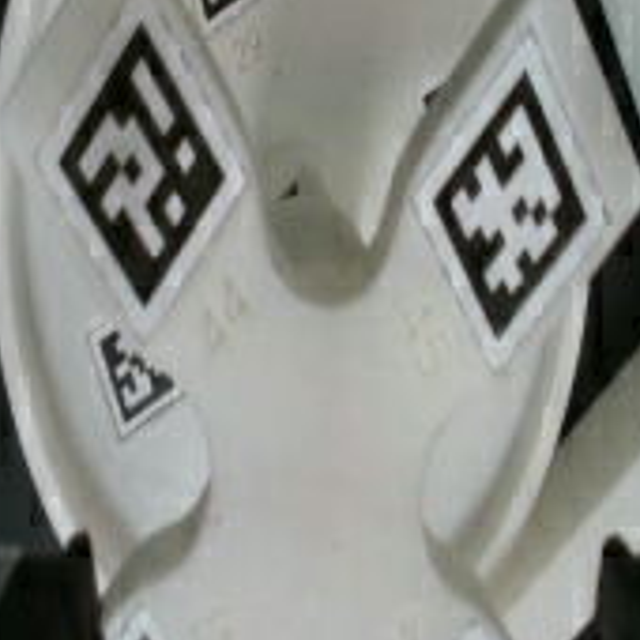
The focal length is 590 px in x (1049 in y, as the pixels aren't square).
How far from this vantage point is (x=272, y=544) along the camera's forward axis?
4.24 inches

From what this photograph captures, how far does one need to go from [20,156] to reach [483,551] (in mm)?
185

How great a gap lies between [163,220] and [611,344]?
0.18m

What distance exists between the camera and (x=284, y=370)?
0.10m

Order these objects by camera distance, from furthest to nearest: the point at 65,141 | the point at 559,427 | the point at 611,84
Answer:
the point at 559,427 → the point at 611,84 → the point at 65,141

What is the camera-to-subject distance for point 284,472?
4.14 inches

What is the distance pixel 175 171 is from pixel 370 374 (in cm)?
3.8

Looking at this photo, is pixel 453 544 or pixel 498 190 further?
pixel 453 544

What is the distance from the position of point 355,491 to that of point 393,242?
0.086ft

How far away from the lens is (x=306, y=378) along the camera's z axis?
0.10 metres

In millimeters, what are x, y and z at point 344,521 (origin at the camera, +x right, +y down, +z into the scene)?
(4, 20, 108)

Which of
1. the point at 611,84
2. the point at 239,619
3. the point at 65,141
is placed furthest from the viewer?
the point at 611,84

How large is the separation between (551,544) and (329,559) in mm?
139

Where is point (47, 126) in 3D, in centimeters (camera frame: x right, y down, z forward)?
(-4.1, -1.7, 8.9)

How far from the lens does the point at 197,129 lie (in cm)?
9.1

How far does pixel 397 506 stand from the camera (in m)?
0.11

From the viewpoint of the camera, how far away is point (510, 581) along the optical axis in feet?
0.73

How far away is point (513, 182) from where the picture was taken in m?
0.10

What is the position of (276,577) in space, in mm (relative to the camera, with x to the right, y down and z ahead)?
(-8, 26, 109)

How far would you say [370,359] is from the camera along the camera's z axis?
0.10 meters

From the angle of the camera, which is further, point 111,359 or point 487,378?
point 111,359

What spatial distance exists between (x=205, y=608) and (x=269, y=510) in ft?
0.05
